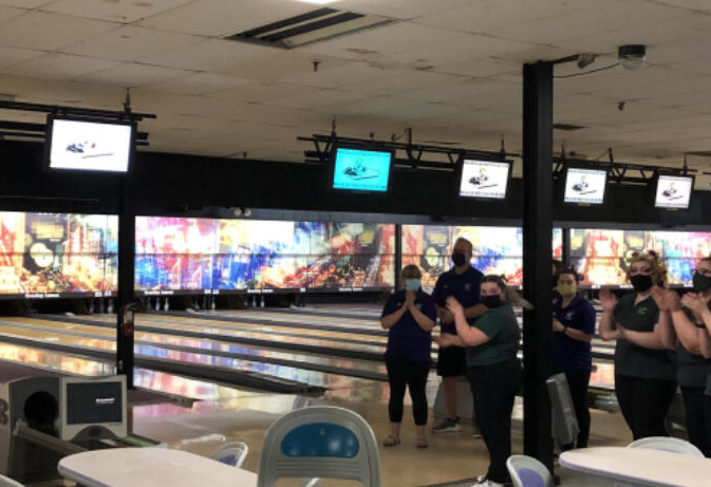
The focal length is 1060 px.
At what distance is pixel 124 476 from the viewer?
361cm

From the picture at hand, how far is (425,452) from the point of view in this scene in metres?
7.03

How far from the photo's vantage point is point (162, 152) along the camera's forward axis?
11.0 m

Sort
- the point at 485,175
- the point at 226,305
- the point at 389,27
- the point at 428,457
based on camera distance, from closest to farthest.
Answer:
the point at 389,27
the point at 428,457
the point at 485,175
the point at 226,305

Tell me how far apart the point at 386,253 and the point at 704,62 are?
19.8m

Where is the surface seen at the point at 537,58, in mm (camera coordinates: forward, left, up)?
(6326, -1079, 1098)

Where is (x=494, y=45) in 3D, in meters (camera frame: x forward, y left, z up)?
(5.97, -0.78, 1.11)

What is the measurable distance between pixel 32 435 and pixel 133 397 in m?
3.98

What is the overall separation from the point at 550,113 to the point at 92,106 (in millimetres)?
3741

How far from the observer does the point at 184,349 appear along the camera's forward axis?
14741 millimetres

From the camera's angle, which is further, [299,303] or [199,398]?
[299,303]

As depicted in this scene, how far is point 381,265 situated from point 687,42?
802 inches

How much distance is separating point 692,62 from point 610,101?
150 centimetres

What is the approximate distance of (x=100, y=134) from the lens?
716 centimetres

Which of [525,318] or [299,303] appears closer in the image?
[525,318]

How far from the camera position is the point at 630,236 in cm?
2601

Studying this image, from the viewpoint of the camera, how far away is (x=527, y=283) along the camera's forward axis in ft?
20.7

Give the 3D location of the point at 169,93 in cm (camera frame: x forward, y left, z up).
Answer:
(756, 133, 107)

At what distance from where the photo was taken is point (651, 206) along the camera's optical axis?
11103mm

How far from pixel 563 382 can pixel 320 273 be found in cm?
2030

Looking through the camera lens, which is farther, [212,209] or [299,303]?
[299,303]

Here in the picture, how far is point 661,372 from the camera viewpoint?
5.67m

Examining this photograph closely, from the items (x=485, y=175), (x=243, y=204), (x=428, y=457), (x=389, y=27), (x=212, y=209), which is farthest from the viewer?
(x=212, y=209)
